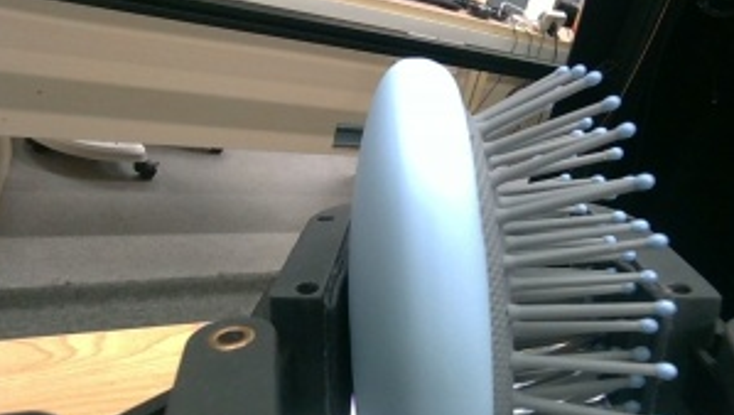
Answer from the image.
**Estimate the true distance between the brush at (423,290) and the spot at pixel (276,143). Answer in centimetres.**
The brush at (423,290) and the spot at pixel (276,143) are 133.2 centimetres apart.

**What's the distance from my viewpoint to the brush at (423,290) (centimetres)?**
From the lens, the brush at (423,290) is about 6.7 centimetres away.

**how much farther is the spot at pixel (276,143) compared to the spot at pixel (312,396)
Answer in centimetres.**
From the camera, the spot at pixel (276,143) is more distant than the spot at pixel (312,396) by 128.6 centimetres.

